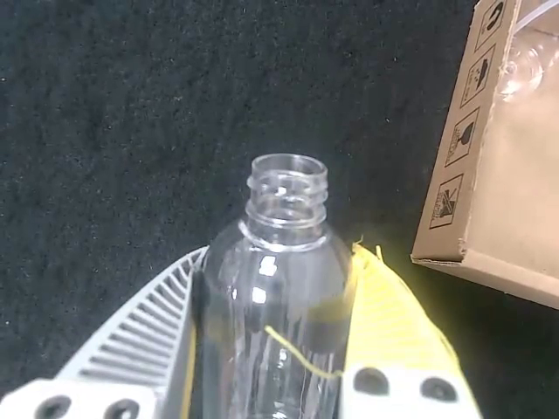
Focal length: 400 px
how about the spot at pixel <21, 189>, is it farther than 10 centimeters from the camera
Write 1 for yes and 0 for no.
1
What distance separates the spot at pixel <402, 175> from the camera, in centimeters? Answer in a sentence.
The distance from the camera to the spot at pixel <402, 175> is 20 centimeters.
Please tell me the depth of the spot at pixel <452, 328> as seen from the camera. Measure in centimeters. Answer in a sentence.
The estimated depth of the spot at pixel <452, 328> from the camera is 19 centimeters.
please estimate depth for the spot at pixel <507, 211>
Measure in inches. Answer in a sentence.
Seen from the camera, the spot at pixel <507, 211> lies at a depth of 8 inches.
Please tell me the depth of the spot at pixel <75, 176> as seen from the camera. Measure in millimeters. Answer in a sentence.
The depth of the spot at pixel <75, 176> is 196 millimeters.
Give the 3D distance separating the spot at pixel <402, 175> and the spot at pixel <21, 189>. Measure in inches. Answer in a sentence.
As the crow flies, the spot at pixel <402, 175> to the spot at pixel <21, 189> is 7 inches.
